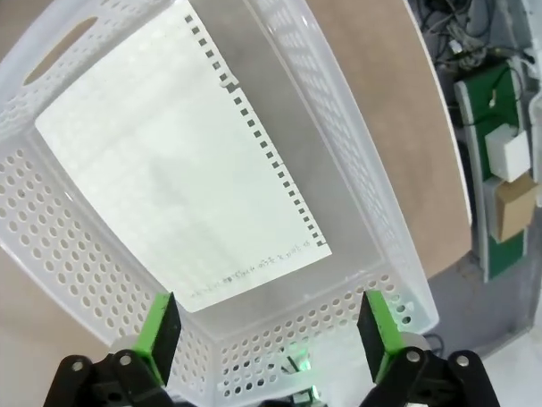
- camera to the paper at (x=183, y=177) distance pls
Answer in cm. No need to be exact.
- It's roughly 22 centimetres from the lens.
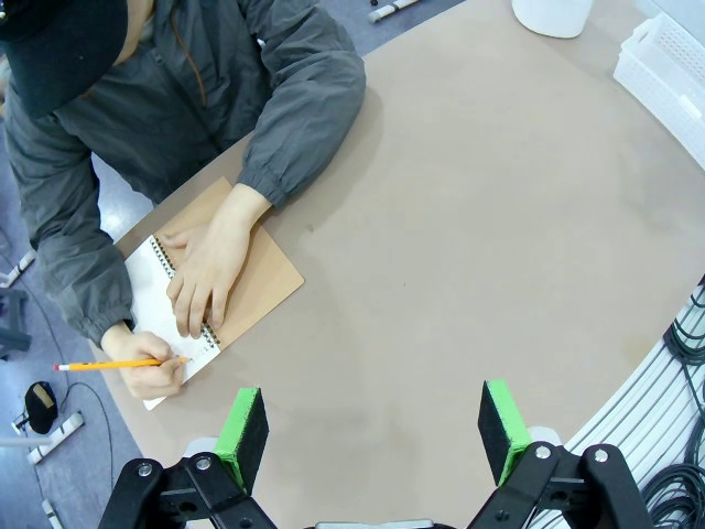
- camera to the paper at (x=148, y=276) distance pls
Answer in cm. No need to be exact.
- It's roughly 52 centimetres from the lens.
